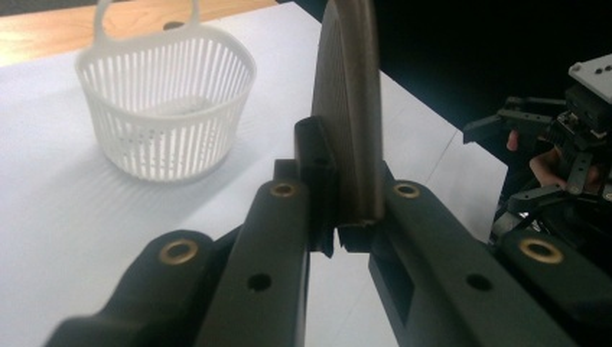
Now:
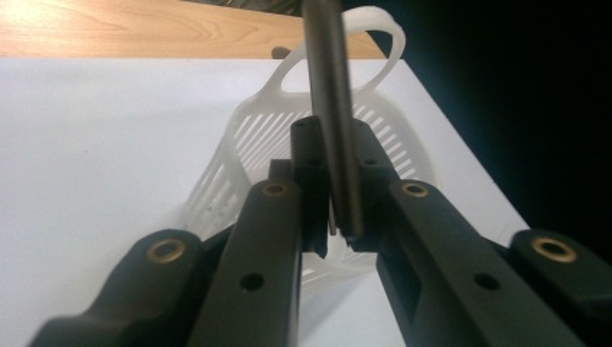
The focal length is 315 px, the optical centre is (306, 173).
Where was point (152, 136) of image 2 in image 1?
[68, 105]
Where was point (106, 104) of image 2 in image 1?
[27, 92]
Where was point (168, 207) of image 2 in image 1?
[89, 144]
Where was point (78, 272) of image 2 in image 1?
[36, 186]
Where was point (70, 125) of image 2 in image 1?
[4, 109]
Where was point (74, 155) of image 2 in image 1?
[13, 126]
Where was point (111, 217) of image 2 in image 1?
[50, 155]
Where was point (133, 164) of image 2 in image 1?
[58, 123]
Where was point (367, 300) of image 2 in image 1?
[258, 175]
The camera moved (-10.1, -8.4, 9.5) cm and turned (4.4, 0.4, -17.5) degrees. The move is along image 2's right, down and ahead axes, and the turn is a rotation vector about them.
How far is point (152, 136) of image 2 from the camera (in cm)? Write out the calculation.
In image 1: (68, 105)
Lens distortion: small
Corrected for the turn = (68, 105) rotated by (-4.4, -0.4, 17.5) degrees = (97, 62)
Parallax in y = 62 - 136 = -74 px
Pixels from centre = 62 - 173 = -111 px
Depth = (focal length × move down - pixels from centre × move ahead) / parallax = (315 × (-8.4) - (-111) × 9.5) / (-74) = (-2646 - (-1054.5)) / (-74) = -1591.5 / (-74) = 21.5 cm
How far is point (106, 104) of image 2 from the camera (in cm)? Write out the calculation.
In image 1: (27, 92)
Lens distortion: small
Corrected for the turn = (27, 92) rotated by (-4.4, -0.4, 17.5) degrees = (63, 38)
Parallax in y = 38 - 104 = -66 px
Pixels from centre = 38 - 173 = -135 px
Depth = (focal length × move down - pixels from centre × move ahead) / parallax = (315 × (-8.4) - (-135) × 9.5) / (-66) = (-2646 - (-1282.5)) / (-66) = -1363.5 / (-66) = 20.7 cm
